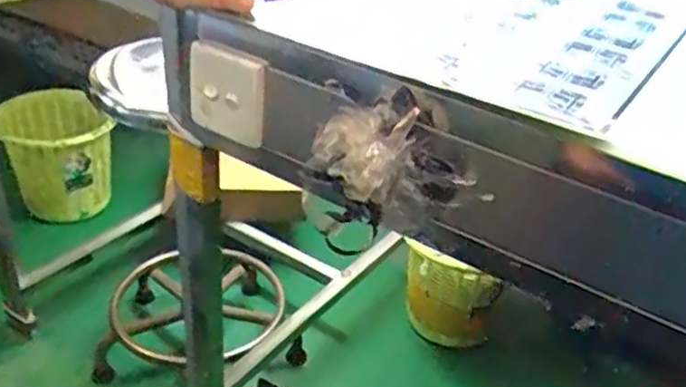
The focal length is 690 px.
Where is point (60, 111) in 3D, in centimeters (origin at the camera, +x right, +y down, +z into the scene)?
(-62.4, -17.9, 154.0)

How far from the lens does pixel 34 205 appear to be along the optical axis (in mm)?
1569

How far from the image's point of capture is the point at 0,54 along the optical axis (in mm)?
1498

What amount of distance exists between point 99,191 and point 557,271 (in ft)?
4.002

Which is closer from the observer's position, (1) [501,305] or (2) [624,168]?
(2) [624,168]

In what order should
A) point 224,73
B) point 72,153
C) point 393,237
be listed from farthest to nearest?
1. point 72,153
2. point 393,237
3. point 224,73

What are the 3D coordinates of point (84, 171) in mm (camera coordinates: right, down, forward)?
(-544, -45, 1464)

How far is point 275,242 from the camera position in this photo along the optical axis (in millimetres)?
1348

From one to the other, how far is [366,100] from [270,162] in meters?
0.120

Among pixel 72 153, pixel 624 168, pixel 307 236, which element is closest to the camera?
pixel 624 168

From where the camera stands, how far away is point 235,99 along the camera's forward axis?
2.162ft

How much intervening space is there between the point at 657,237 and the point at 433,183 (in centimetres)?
17.6

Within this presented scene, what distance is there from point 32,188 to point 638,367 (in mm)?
1301

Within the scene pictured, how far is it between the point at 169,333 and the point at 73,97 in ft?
1.972

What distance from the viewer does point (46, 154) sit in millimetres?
1467

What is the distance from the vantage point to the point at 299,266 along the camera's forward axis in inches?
52.00

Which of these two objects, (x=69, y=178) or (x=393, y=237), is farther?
(x=69, y=178)

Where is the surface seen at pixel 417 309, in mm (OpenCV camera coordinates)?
(146, 226, 1332)

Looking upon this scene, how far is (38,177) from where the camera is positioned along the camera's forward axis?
1549 mm

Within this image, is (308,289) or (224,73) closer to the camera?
(224,73)

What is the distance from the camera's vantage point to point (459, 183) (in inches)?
22.43

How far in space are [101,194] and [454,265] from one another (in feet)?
2.706

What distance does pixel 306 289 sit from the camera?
1314mm
